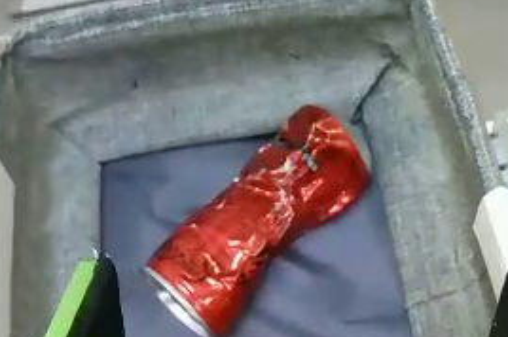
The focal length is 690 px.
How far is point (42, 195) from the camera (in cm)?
37.3
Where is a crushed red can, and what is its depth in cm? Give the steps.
Pixel: (258, 222)
Opposite edges: (174, 310), (348, 131)
Size in the image = sqrt((348 - 174)^2 + (310 - 131)^2) = 250 px
True size ≈ 13.8 cm
Distance from the camera = focal length * true size / size in the image = 690 * 13.8 / 250 = 38.1 cm
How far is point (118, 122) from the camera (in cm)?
39.4
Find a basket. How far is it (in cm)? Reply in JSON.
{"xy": [199, 40], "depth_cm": 36.6}
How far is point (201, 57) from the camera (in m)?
0.38
